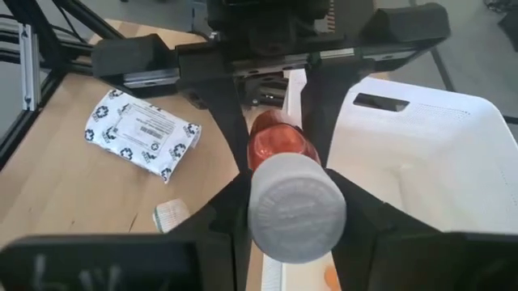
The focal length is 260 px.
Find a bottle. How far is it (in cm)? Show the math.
Position in the image: (297, 201)
Opposite edges: (251, 187), (337, 186)
Size in pixels = √((337 − 251)² + (187 − 186)²) = 86 px
Real size ≈ 2.6 cm
Depth = focal length × real size / size in pixels = 260 × 2.6 / 86 = 7.9 cm
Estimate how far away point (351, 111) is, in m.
0.408
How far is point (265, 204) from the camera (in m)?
0.077
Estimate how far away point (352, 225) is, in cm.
7.8
